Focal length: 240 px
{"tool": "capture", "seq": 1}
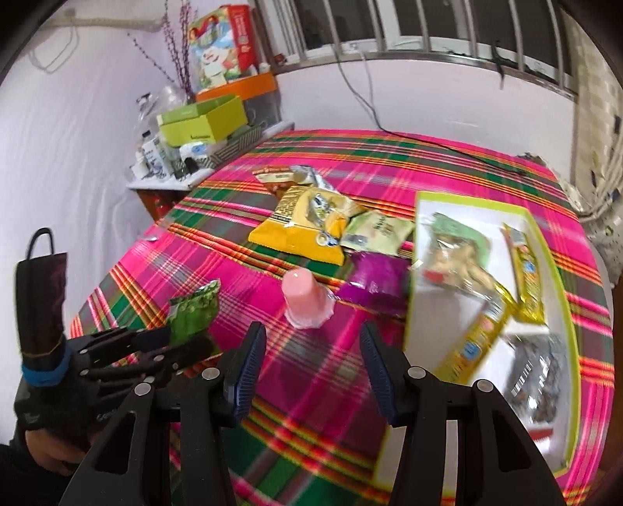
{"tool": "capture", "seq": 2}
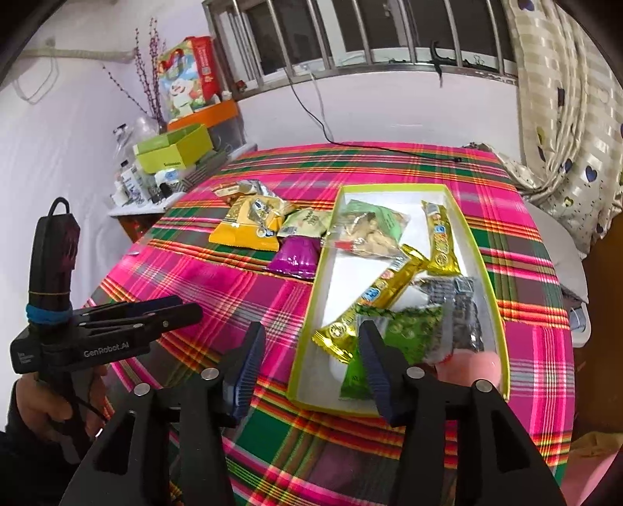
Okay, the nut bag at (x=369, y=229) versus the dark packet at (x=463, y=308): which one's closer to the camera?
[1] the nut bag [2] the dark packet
[2] the dark packet
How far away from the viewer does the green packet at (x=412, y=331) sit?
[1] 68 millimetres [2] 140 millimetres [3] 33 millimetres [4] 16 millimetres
[2] 140 millimetres
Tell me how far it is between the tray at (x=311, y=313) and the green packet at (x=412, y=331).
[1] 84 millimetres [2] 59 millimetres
[1] 84 millimetres
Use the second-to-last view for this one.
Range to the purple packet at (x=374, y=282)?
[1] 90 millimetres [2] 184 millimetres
[2] 184 millimetres
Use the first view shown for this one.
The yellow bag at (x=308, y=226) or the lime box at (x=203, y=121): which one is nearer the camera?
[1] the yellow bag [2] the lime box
[1] the yellow bag
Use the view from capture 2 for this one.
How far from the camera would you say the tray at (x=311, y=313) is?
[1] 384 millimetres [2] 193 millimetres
[2] 193 millimetres
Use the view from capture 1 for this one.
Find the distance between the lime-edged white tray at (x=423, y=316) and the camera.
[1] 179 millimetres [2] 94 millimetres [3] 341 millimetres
[1] 179 millimetres
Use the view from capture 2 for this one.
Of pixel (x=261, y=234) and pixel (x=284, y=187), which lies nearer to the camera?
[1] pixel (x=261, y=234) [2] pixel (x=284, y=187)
[1] pixel (x=261, y=234)
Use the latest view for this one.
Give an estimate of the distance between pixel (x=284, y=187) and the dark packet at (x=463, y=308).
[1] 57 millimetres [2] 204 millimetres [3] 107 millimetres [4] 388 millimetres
[4] 388 millimetres
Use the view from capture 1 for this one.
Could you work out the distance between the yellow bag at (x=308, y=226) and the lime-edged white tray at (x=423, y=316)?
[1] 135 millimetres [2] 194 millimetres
[1] 135 millimetres
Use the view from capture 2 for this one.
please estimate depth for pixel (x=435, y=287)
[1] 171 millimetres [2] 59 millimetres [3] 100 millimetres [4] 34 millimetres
[1] 171 millimetres
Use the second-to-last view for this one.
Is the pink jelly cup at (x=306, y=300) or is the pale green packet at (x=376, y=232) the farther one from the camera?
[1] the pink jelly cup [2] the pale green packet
[2] the pale green packet
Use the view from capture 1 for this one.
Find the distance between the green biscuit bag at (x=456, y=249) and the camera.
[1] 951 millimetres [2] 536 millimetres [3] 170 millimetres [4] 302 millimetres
[3] 170 millimetres
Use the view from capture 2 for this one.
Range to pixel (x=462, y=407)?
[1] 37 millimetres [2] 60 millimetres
[2] 60 millimetres
